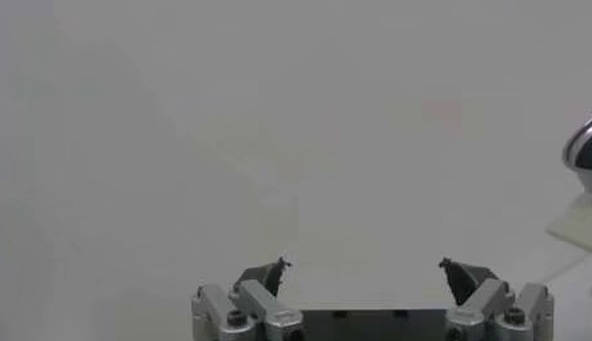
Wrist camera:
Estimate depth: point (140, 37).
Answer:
23.7 inches
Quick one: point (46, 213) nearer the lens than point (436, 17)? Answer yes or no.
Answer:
no
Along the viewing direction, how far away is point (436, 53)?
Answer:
21.9 inches
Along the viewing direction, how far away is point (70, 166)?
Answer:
24.8 inches
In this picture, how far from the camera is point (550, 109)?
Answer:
21.4 inches
